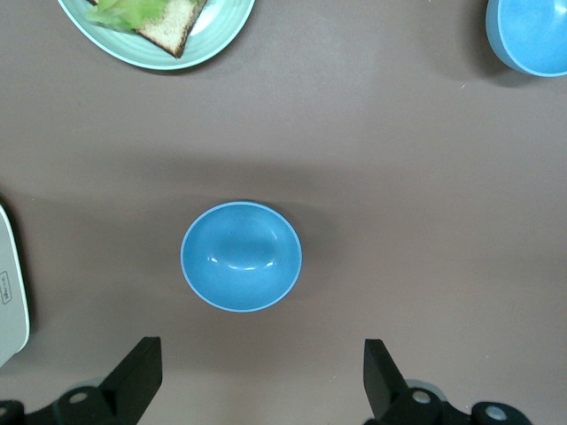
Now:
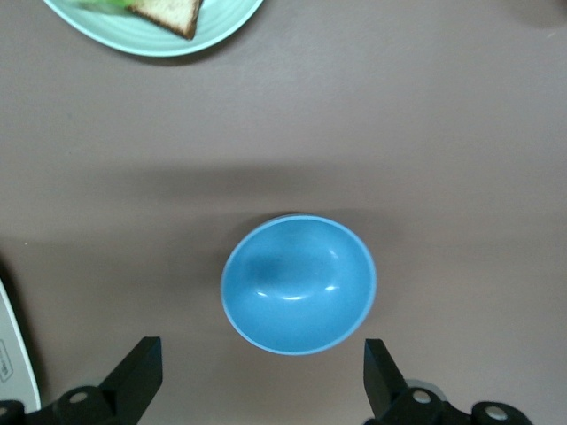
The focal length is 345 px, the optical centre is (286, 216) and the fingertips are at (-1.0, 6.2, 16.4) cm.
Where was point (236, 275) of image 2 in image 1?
[194, 242]
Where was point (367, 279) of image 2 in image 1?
[296, 260]
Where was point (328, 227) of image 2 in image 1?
[271, 215]
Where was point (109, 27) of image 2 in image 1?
[117, 41]
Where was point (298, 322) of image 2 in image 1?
[239, 287]
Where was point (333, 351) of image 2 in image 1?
[264, 312]
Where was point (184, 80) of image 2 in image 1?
[171, 87]
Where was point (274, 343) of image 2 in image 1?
[218, 300]
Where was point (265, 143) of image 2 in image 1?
[230, 143]
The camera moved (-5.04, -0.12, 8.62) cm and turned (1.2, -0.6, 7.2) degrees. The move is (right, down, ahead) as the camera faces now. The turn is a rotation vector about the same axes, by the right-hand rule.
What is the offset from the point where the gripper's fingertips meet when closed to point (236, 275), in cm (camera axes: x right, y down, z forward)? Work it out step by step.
In image 1: (194, 242)
Lens distortion: small
With the camera's turn undone = (194, 242) rotated by (-1.2, 0.6, -7.2) degrees = (202, 260)
Parallax in x = 202 - 236 = -34 px
Pixels from centre = 202 - 286 = -84 px
Depth = (focal length * move right - pixels from centre * move ahead) / parallax = (345 * (-5.04) - (-84) * 8.62) / (-34) = (-1738.8 - (-724.08)) / (-34) = -1014.72 / (-34) = 29.8 cm
Right of the camera = (x - centre x) * depth / focal length = (236 - 286) * 29.8 / 345 = -4.3 cm
Down from the camera = (y - centre y) * depth / focal length = (275 - 216) * 29.8 / 345 = 5.1 cm
From the fingertips = (right, down, depth) - fingertips = (-4.3, 5.1, 29.8) - (-1.0, 6.2, 16.4) = (-3.3, -1.1, 13.4) cm
Is that point where the fingertips would close? no
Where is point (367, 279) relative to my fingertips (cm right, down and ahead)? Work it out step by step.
In image 1: (296, 260)
Lens distortion: small
With the camera's turn undone = (296, 260) rotated by (-1.2, 0.6, -7.2) degrees = (306, 266)
Parallax in x = 306 - 367 = -61 px
Pixels from centre = 306 - 286 = 20 px
Depth = (focal length * move right - pixels from centre * move ahead) / parallax = (345 * (-5.04) - 20 * 8.62) / (-61) = (-1738.8 - 172.4) / (-61) = -1911.2 / (-61) = 31.3 cm
Right of the camera = (x - centre x) * depth / focal length = (367 - 286) * 31.3 / 345 = 7.3 cm
Down from the camera = (y - centre y) * depth / focal length = (279 - 216) * 31.3 / 345 = 5.7 cm
From the fingertips = (right, down, depth) - fingertips = (7.3, 5.7, 31.3) - (-1.0, 6.2, 16.4) = (8.3, -0.5, 14.9) cm
Is that point where the fingertips would close? no
